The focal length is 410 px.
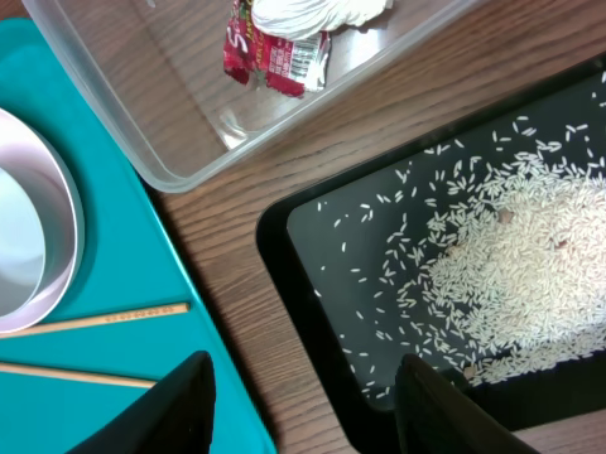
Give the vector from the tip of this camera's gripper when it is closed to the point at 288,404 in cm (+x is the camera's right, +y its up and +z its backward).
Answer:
(-1.1, -10.6, -22.8)

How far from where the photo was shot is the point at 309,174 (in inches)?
11.32

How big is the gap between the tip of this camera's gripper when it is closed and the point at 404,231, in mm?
197

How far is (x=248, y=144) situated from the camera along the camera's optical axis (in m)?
0.188

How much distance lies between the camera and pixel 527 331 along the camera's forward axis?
0.898 feet

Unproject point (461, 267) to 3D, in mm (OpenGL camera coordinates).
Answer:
(106, -27, -273)

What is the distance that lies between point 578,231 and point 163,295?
11.67 inches

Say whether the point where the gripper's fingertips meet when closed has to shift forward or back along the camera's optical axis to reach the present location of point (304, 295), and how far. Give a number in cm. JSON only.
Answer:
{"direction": "forward", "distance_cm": 19.8}

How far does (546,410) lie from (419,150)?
0.593ft

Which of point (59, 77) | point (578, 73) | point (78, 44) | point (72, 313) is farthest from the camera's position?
point (72, 313)

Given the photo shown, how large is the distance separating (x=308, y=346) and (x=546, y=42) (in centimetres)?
24.1

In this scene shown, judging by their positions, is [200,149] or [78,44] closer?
[78,44]

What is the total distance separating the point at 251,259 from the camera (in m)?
0.307

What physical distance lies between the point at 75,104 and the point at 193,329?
196 millimetres

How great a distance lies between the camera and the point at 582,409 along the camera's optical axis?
24.2 centimetres

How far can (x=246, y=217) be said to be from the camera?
0.302 meters

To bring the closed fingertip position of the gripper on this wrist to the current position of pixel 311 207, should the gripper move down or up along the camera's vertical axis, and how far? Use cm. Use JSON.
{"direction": "up", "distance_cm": 4.8}

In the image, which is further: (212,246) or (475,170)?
(212,246)

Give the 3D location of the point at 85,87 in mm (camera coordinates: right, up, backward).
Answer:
(-106, 68, -198)

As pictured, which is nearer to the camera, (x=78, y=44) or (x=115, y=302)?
(x=78, y=44)

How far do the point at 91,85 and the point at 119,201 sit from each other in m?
0.131

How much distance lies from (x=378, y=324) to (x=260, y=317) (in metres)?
0.088

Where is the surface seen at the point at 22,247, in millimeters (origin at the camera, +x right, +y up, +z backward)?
(-231, -17, -334)

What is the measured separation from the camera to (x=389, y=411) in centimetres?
30.2

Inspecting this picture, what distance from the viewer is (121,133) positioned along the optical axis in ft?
0.660

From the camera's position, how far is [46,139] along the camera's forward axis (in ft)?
1.047

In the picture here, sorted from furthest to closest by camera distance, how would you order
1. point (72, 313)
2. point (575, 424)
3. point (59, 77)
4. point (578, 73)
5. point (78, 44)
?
point (72, 313) > point (59, 77) > point (575, 424) > point (578, 73) > point (78, 44)
